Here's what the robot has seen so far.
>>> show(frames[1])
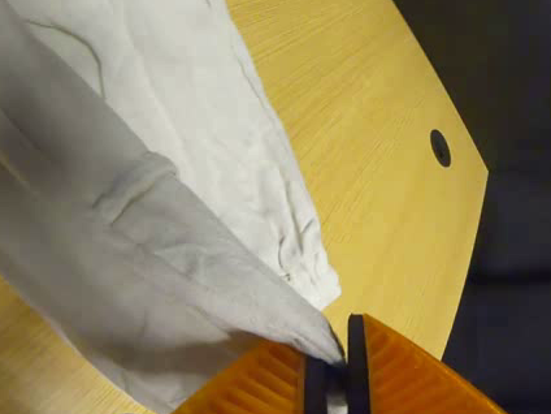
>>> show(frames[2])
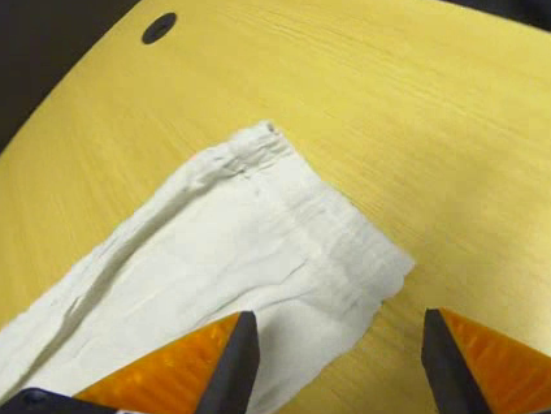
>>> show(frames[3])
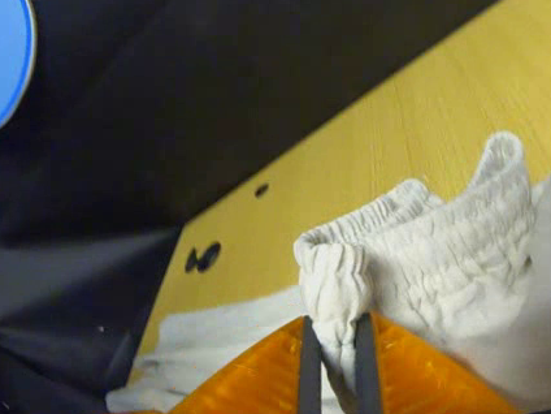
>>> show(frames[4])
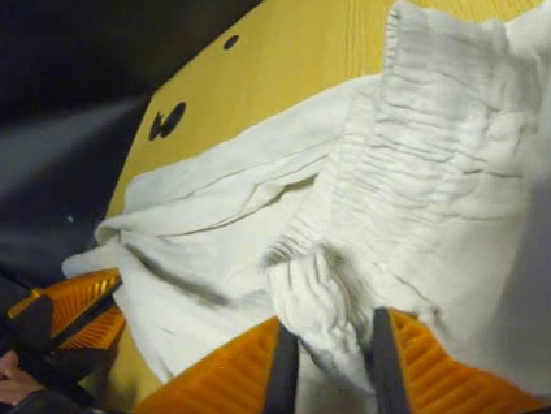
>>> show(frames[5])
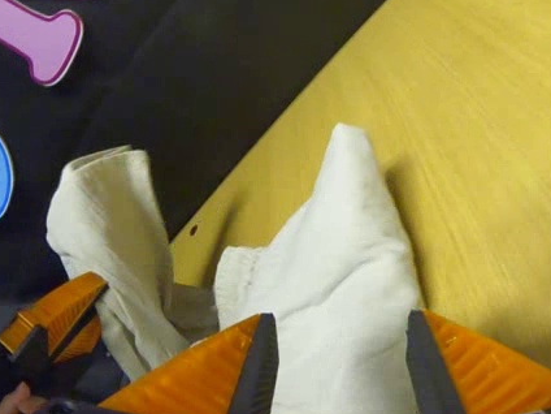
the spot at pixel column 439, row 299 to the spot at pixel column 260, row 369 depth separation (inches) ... 6.1
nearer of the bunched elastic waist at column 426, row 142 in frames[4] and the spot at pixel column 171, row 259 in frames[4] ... bunched elastic waist at column 426, row 142 in frames[4]
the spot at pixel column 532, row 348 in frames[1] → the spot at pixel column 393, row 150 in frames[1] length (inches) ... 21.3
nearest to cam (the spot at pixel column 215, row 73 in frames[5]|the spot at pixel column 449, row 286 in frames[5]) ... spot at pixel column 449, row 286 in frames[5]
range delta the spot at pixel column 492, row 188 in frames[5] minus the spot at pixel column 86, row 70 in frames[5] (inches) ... -10.4
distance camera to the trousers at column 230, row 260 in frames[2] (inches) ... 9.3
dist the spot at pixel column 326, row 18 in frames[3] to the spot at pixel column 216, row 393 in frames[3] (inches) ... 17.6
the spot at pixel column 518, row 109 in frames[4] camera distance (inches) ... 5.3
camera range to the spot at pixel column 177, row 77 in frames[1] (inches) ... 9.9
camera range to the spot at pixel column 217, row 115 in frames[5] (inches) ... 25.5
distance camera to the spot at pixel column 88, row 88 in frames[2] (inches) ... 17.9
